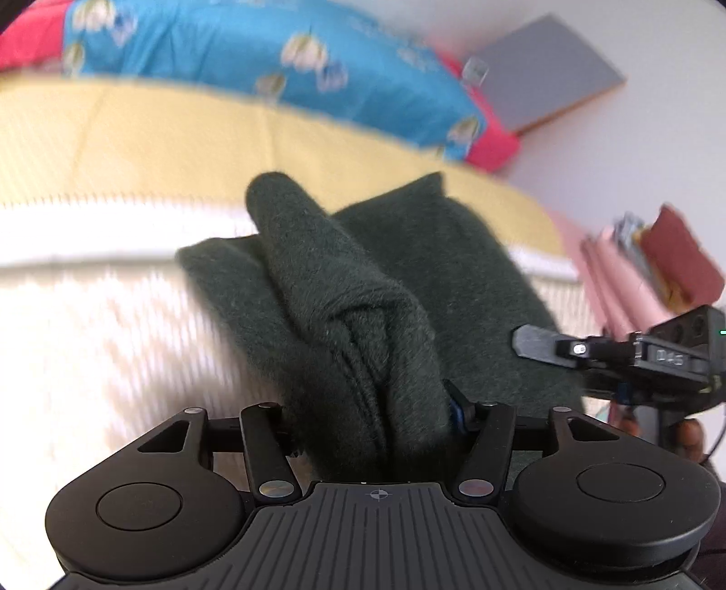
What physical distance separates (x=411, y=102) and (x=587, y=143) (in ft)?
2.38

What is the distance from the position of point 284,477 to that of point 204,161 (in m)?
0.35

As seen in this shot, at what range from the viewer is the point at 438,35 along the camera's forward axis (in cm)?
118.1

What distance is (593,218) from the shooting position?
40.17 inches

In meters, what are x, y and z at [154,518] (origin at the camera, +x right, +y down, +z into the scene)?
(-0.042, 0.040, 0.045)

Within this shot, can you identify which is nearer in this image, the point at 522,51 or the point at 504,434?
the point at 504,434

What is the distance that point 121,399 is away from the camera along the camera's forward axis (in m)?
0.20

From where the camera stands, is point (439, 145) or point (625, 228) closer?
point (625, 228)

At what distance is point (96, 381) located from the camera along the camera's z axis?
0.20 m

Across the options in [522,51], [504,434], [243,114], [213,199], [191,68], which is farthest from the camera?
[522,51]

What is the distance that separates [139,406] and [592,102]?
1.55 meters

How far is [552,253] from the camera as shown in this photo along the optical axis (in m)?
0.72

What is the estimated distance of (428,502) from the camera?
0.191 feet

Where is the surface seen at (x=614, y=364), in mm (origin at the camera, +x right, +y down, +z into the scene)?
(146, 34, 170)

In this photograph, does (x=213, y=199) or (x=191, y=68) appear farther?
(x=191, y=68)

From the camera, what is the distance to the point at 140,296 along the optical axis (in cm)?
23.4

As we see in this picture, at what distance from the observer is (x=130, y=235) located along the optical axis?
24.0cm

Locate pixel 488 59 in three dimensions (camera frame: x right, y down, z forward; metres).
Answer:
(0.498, -1.098, 1.147)

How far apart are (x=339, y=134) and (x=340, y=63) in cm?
40.7

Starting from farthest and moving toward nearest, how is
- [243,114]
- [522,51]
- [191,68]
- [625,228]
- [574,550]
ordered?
[522,51] → [625,228] → [191,68] → [243,114] → [574,550]

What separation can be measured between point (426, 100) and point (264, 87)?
1.514 feet

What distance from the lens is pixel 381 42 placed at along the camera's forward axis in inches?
33.28

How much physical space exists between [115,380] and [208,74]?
72.5 cm
